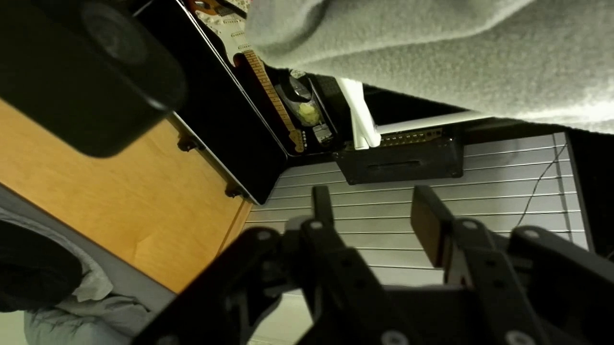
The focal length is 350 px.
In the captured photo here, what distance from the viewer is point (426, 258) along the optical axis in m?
1.218

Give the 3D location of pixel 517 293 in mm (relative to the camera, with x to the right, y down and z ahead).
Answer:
(50, 29, 85)

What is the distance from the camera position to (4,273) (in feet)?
3.597

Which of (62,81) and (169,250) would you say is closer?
(62,81)

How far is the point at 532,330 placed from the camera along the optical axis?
0.071 metres

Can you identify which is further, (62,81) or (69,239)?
(69,239)

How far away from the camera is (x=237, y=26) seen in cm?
148.3

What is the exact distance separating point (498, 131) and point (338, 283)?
5.113 ft

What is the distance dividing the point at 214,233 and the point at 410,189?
0.927 metres

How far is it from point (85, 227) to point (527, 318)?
1.419 metres

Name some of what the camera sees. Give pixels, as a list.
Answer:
- jersey (431, 62)

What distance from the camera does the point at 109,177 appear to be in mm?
1311

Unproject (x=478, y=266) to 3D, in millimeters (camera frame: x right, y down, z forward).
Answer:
(46, 25, 95)

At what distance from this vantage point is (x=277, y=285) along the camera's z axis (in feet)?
0.386

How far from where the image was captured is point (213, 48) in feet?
5.299

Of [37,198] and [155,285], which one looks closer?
[37,198]

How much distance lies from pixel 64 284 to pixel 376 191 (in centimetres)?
119.7

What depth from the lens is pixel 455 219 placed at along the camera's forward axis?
132 mm
